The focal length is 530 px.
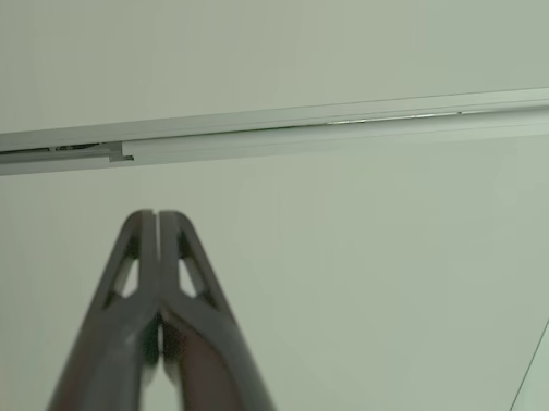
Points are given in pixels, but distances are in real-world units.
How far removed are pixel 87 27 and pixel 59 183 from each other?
0.758 ft

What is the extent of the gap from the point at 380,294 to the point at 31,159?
2.110ft

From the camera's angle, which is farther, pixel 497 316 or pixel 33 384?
pixel 497 316

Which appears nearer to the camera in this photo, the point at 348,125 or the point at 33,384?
the point at 348,125

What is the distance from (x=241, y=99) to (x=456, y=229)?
0.453 meters

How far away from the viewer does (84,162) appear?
724mm

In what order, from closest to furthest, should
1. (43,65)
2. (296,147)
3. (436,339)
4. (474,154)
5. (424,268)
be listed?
(43,65) < (296,147) < (474,154) < (424,268) < (436,339)

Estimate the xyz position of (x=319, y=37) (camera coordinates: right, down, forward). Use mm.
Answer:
(58, -219, 712)

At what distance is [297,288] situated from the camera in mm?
955

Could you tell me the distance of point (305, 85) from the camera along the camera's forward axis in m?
0.746

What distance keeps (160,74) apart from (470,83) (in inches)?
17.18

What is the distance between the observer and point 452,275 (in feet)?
3.358

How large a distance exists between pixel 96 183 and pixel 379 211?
0.450m

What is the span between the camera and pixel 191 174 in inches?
30.70

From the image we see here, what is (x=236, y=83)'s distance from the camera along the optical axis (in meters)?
0.720

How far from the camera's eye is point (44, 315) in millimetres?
856

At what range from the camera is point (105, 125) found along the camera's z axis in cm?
70.3

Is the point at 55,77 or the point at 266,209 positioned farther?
the point at 266,209

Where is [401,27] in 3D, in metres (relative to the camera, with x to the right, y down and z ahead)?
(0.164, -0.234, 0.735)

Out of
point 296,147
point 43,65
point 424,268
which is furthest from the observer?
point 424,268

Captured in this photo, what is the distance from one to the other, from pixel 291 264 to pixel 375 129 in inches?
10.38

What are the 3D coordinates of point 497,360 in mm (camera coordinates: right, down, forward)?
(447, 316, 1197)

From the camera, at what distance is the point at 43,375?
923mm
